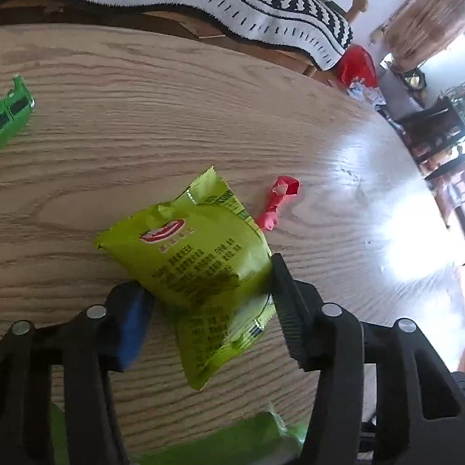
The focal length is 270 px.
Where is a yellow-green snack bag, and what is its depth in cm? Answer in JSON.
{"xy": [196, 250], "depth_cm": 9.3}
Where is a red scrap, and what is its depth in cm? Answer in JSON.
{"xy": [285, 188], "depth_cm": 18.9}
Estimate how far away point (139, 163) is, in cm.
15.7
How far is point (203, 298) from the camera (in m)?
0.093
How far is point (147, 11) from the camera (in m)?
0.576
